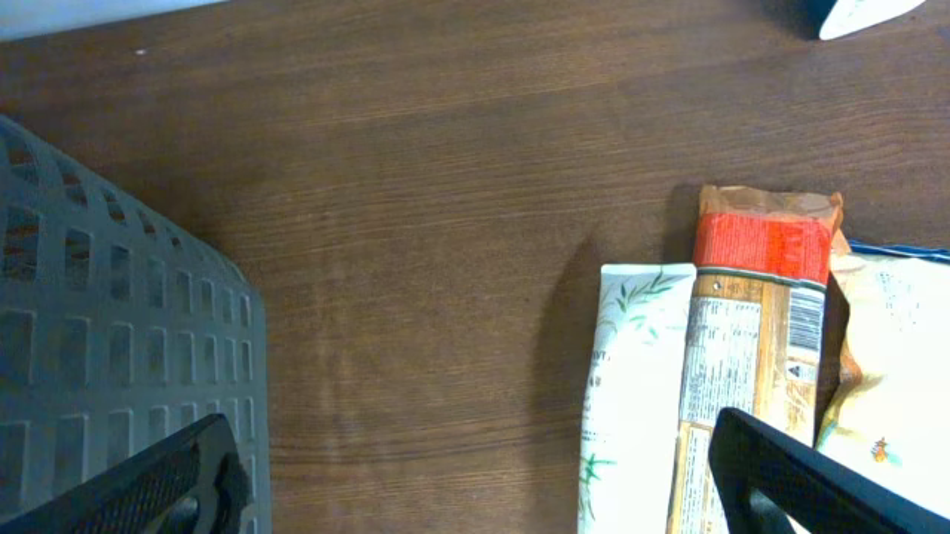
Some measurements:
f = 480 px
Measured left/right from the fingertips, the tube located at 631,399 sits 9.6 cm to the right.
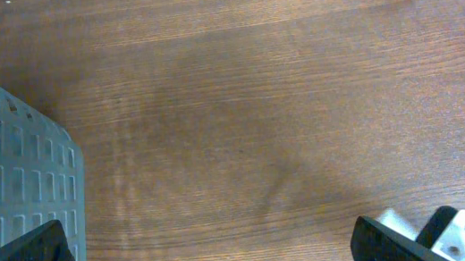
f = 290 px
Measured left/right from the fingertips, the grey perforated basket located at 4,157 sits 15.5 cm to the left.
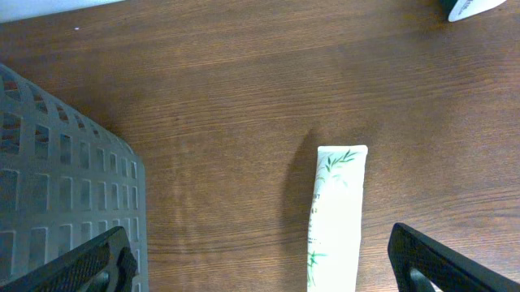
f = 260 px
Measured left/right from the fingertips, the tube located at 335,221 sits 8.4 cm to the right.
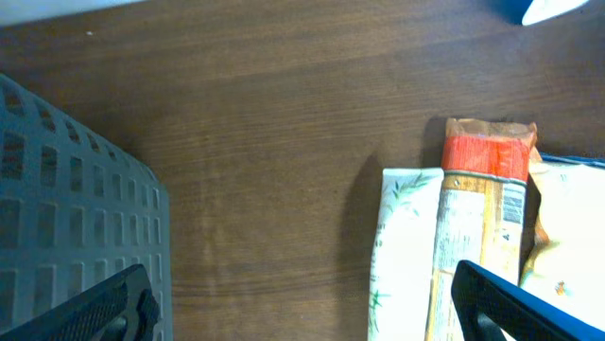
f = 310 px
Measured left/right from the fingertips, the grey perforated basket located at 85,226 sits 15.2 cm to the left.
